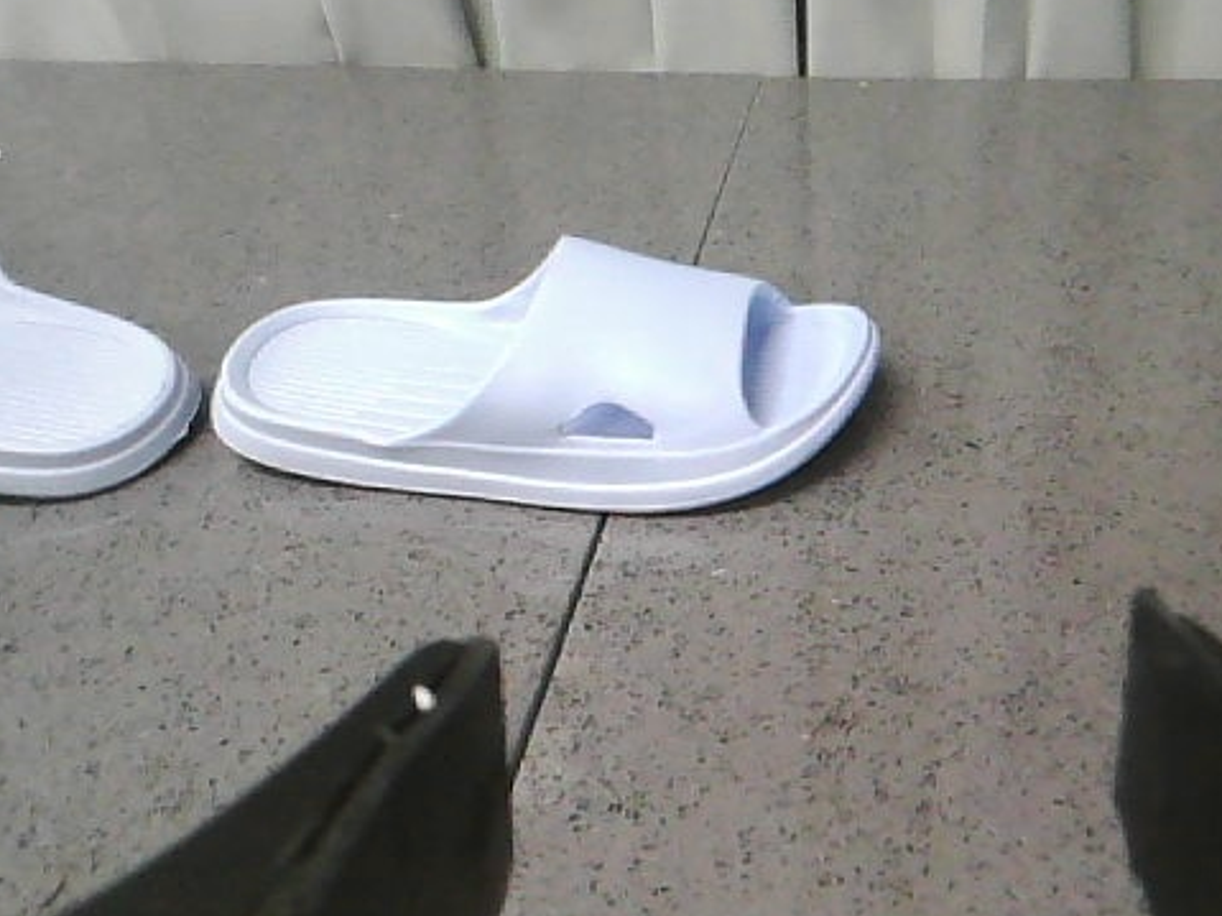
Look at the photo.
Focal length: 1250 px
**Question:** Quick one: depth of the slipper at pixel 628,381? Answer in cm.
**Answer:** 41.8

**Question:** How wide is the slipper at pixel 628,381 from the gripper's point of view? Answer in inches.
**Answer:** 3.8

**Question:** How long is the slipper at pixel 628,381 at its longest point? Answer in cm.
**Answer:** 22.8

